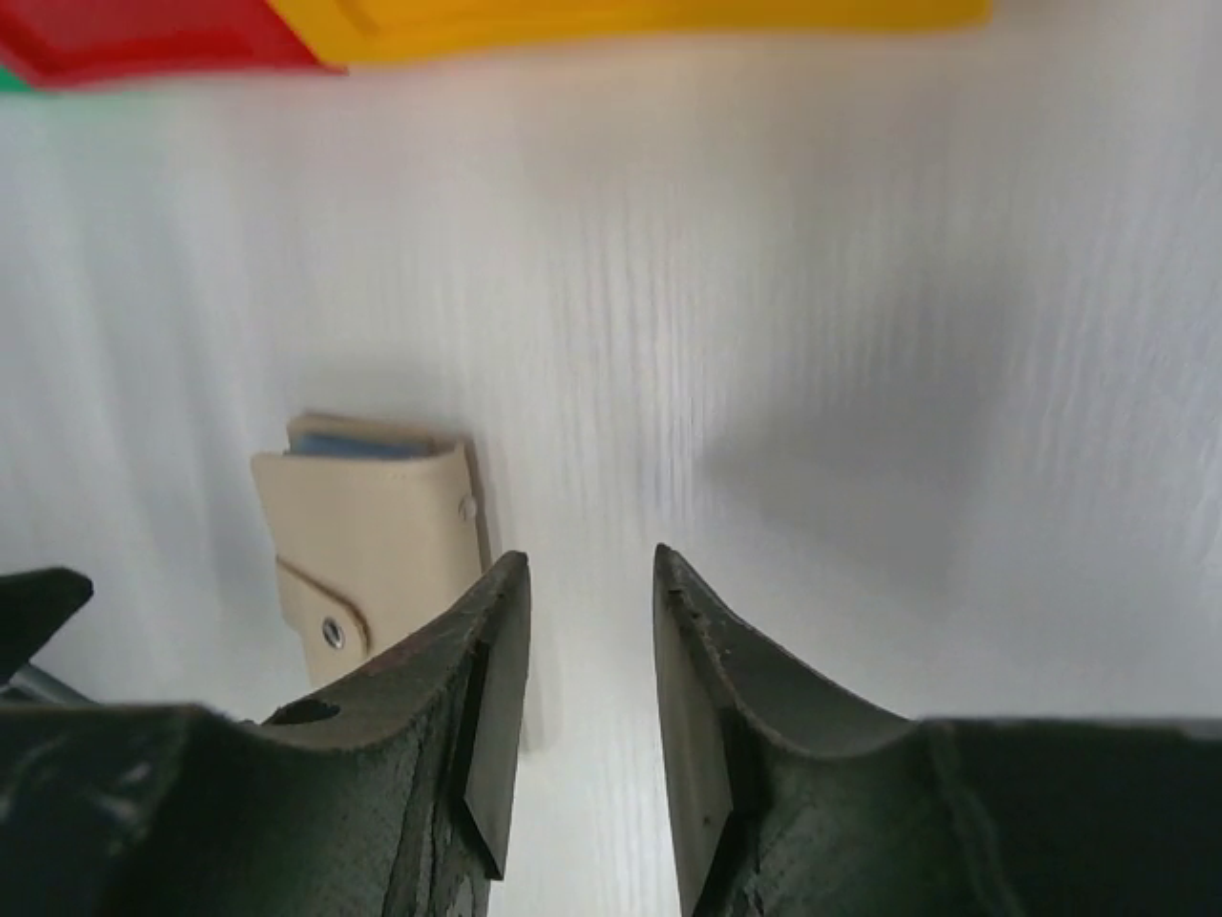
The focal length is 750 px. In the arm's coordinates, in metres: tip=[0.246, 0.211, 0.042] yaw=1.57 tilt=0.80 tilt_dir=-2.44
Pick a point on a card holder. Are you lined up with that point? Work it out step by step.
Card holder: at (375, 535)
Spot straight below the gripper: (665, 521)
Error right in the image: about -0.084 m
Error up in the image: about -0.019 m
Image right, in the arm's axes = (cos(yaw), sin(yaw)) = (cos(1.57), sin(1.57)) = (0.001, 1.000)
Image up, in the arm's axes = (-sin(yaw), cos(yaw)) = (-1.000, 0.001)
Move = error right * image right + error up * image up = -0.084 * (0.001, 1.000) + (-0.019) * (-1.000, 0.001) = (0.019, -0.084) m
Target = tip + move = (0.246, 0.211) + (0.019, -0.084) = (0.265, 0.127) m
Length of the move = sqrt(0.019^2 + (-0.084)^2) = 0.086 m
Lined up (within 0.02 m)? 0.086 >= 0.02, so no
